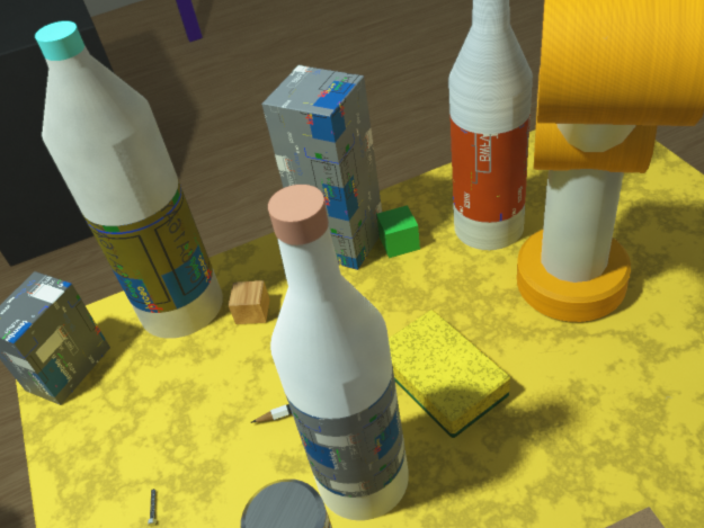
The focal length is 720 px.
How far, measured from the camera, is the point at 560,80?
385 mm

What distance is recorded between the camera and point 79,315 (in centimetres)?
68.1

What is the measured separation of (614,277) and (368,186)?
0.257 meters

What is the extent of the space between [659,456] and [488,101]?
33.1 cm

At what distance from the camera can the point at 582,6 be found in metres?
0.377

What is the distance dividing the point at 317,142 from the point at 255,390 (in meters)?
0.237

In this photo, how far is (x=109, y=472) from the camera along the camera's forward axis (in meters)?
0.630

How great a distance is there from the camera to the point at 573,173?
58.0 cm

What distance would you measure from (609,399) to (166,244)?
415 mm

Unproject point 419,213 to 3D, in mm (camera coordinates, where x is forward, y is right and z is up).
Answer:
(814, 77, 58)

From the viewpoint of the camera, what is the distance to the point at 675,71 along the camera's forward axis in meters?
0.368

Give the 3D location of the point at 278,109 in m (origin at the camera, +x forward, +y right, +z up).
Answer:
(0.648, -0.066, 0.139)

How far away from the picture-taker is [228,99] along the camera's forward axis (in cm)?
274.3

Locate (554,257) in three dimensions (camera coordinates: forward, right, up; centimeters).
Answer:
(65.8, 18.8, 0.6)

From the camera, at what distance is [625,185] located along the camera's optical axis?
802 millimetres

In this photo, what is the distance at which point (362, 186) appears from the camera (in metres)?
0.720

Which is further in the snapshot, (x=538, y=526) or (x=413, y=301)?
(x=413, y=301)

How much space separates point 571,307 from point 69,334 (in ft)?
1.537

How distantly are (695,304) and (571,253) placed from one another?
0.141 metres
